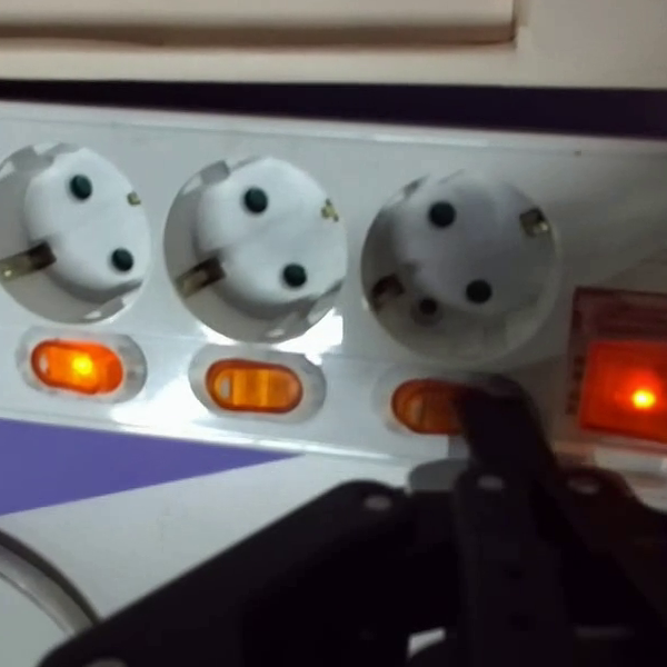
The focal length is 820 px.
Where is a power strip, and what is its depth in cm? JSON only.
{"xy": [665, 220], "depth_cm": 15.2}
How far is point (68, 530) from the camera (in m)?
0.25
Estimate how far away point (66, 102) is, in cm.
18.2
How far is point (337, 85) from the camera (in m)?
0.19
